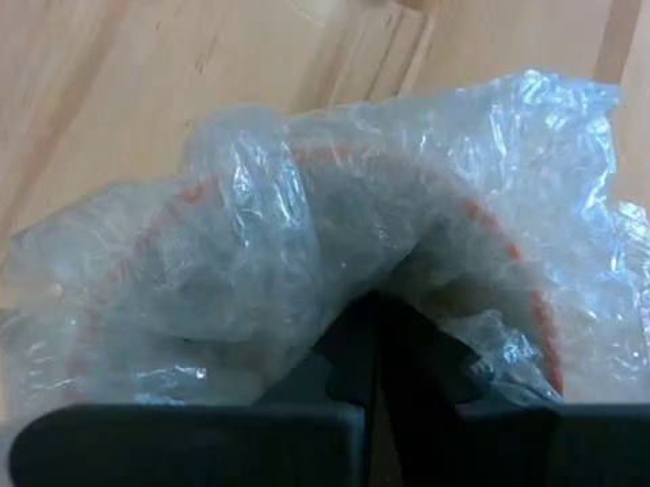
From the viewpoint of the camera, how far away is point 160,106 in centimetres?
13.1

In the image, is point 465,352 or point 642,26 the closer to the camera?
point 465,352

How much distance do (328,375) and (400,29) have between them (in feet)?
0.380

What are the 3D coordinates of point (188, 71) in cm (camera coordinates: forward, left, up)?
(13.2, 4.0, 5.1)

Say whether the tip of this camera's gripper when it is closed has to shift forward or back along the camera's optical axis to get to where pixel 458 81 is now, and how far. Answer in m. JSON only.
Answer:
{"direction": "forward", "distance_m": 0.031}

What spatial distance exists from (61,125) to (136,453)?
0.121 meters

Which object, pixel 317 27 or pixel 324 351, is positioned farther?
pixel 317 27

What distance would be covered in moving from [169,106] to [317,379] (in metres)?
0.101

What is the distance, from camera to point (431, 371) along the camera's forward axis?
0.067 m

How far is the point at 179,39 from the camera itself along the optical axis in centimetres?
13.2

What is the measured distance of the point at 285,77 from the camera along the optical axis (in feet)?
0.441

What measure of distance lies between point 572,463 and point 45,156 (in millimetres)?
143

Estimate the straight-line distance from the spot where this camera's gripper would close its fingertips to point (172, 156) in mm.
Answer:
79

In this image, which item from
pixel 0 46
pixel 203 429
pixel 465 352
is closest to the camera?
pixel 203 429

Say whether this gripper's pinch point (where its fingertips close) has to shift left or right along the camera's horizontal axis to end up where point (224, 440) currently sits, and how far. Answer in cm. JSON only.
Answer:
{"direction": "left", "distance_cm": 2.4}

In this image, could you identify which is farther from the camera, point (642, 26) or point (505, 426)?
point (642, 26)

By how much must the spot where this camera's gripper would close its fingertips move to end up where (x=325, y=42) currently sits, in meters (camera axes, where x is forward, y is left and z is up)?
(0.027, 0.016, 0.081)

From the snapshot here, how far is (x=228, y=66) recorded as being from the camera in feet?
0.436

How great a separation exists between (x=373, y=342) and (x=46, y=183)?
0.348 ft

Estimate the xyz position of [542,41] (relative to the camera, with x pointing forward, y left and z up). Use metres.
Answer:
(0.141, -0.072, 0.067)

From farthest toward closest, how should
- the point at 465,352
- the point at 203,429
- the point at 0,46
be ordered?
the point at 0,46 > the point at 465,352 > the point at 203,429

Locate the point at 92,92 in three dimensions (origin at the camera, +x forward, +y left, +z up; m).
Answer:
(0.129, 0.067, 0.043)

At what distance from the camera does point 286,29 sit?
135mm

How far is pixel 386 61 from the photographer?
137 millimetres

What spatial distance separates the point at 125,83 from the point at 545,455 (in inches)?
5.41

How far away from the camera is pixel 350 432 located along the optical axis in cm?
3.5

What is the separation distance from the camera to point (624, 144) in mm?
143
